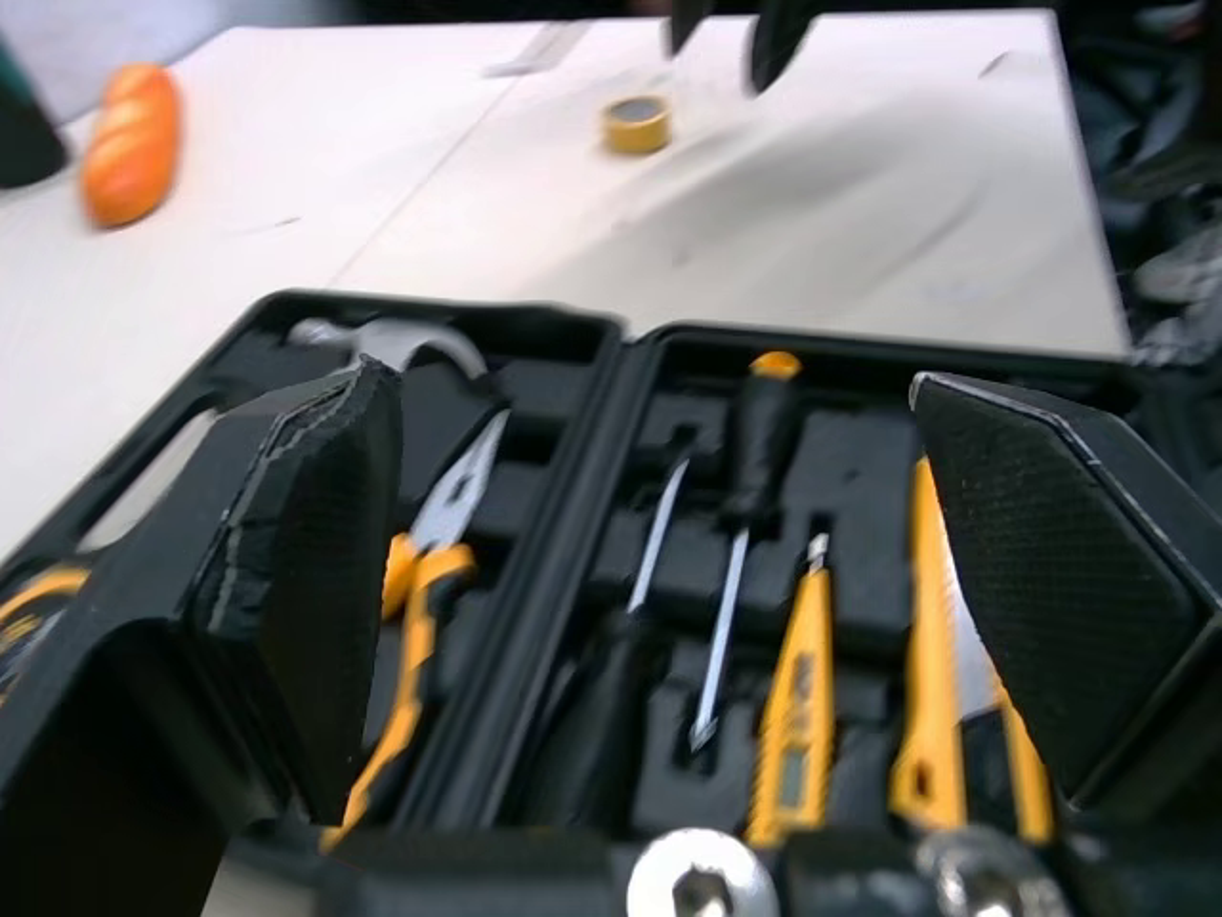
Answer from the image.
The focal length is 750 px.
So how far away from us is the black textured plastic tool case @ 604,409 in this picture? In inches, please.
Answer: 10.7 in
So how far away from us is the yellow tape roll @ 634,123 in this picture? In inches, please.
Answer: 18.5 in
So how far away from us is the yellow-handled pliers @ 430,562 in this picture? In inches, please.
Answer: 9.2 in
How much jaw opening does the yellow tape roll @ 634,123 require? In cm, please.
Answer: 4.3 cm
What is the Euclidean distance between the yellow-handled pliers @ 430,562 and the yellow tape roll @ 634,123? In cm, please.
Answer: 34.4 cm
